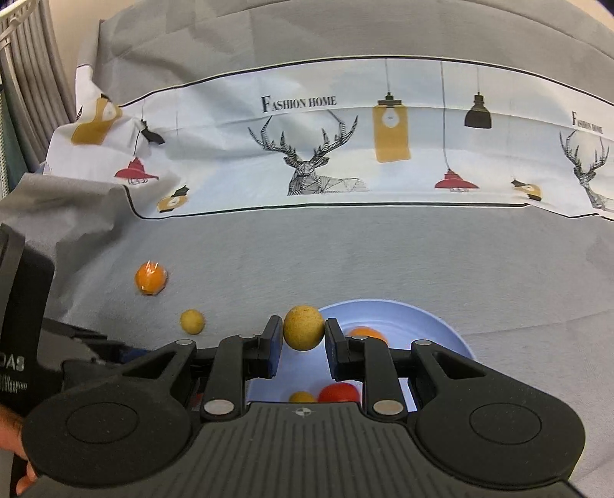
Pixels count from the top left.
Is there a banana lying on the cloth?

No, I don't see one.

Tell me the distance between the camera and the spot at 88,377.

It's roughly 4.8 inches from the lens.

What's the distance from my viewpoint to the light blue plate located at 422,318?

I'd estimate 9.9 inches.

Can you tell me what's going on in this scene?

A black gripper is holding a small, round, yellowish item over a plate with a few colourful round items on it. More round items sit on the grey cloth, and a printed band with stags and hanging lamps runs across the back.

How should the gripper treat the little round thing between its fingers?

Gently, without squeezing too hard.

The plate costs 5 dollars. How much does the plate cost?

The plate costs 5 dollars.

